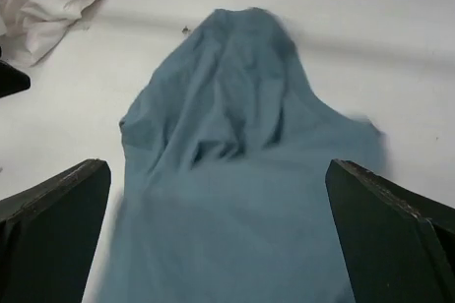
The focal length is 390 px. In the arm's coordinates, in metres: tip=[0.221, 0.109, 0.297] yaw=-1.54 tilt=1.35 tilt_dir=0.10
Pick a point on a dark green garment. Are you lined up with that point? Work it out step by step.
Dark green garment: at (227, 263)
Where the gripper would land if it went straight down: (302, 263)
Error right in the picture ~ -0.082 m
Error up in the picture ~ 0.003 m
Picture right, in the arm's axes = (cos(yaw), sin(yaw)) = (cos(-1.54), sin(-1.54)) = (0.031, -1.000)
Picture up, in the arm's axes = (-sin(yaw), cos(yaw)) = (1.000, 0.031)
Move = error right * picture right + error up * picture up = -0.082 * (0.031, -1.000) + 0.003 * (1.000, 0.031) = (0.000, 0.082) m
Target = tip + move = (0.221, 0.109) + (0.000, 0.082) = (0.221, 0.191) m
Distance to move = sqrt(0.000**2 + 0.082**2) = 0.082 m
Lined up (within 0.02 m)? 0.082 >= 0.02, so no
